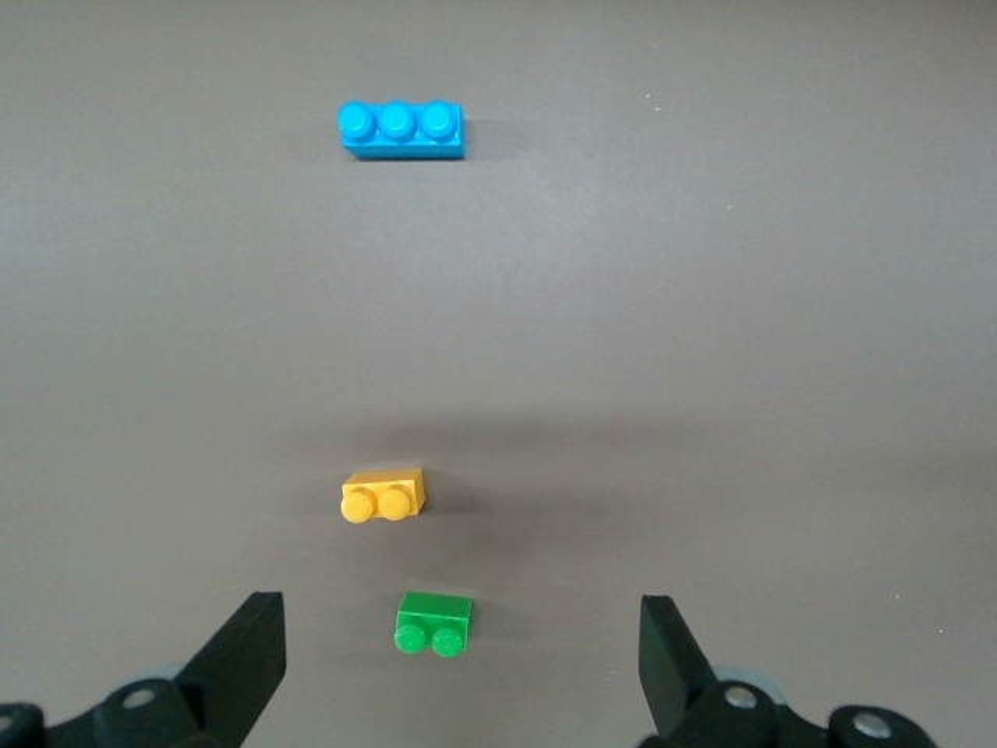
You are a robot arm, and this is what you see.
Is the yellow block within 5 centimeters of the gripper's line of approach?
no
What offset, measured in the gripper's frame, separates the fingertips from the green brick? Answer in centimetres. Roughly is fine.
5 centimeters to the left, 18 centimeters down and 35 centimeters forward to reach the green brick.
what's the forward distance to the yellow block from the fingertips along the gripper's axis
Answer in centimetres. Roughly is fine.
Estimated 33 centimeters.
